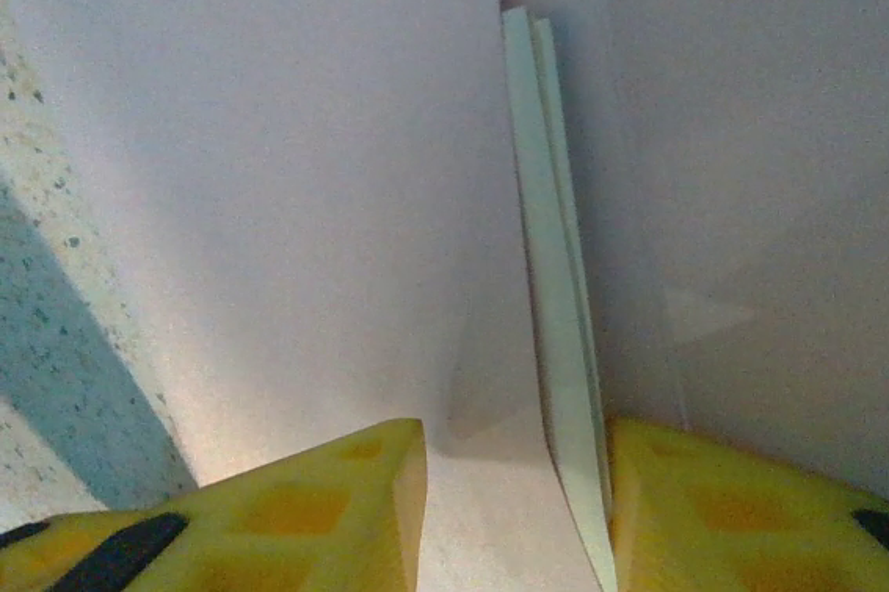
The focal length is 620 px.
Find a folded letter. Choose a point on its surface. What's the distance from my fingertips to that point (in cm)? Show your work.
Where the fingertips would meet: at (513, 450), depth ~ 9.3 cm
Folded letter: at (549, 234), depth ~ 8.4 cm
Ahead = object depth - fingertip depth = 8.4 - 9.3 = -0.9 cm
Right of the fingertips ~ 0.5 cm
Down from the fingertips ~ -3.3 cm
Straight-line distance = sqrt(ahead**2 + right**2 + down**2) = sqrt((-0.9)**2 + 0.5**2 + (-3.3)**2) = 3.5 cm
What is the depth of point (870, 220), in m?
0.07
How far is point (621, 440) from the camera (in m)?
0.08
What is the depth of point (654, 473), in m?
0.07
